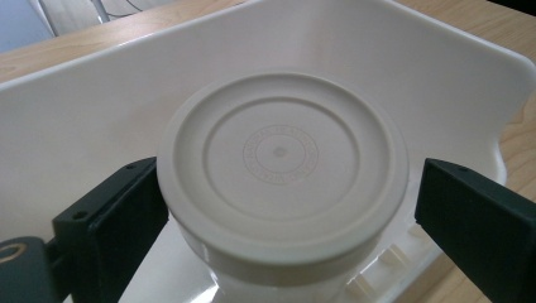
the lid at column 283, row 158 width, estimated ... 70 mm.
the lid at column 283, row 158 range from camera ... 88 mm.
